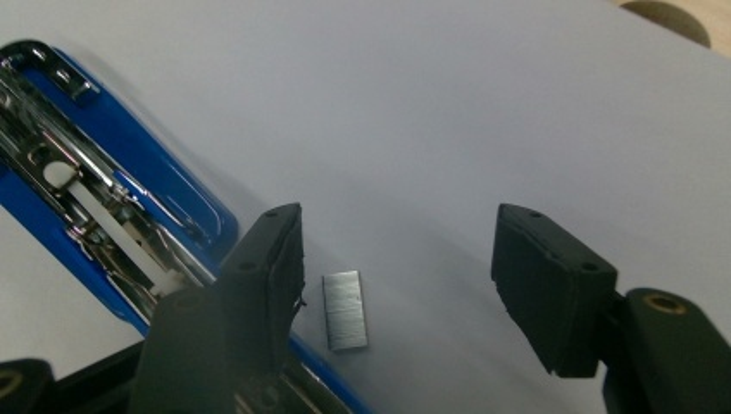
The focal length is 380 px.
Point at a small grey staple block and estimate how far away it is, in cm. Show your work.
Pixel: (342, 283)
Edges: (340, 272), (348, 348)
Apparent span = √((348 − 340)² + (348 − 272)²) = 76 px
Real span ≈ 2.5 cm
Depth = focal length × real span ÷ apparent span = 380 × 2.5 ÷ 76 = 12.5 cm
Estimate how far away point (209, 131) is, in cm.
15.4
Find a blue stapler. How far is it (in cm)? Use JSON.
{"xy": [100, 194], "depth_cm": 11.2}
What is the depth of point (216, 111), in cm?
15.7
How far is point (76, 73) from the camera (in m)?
0.148
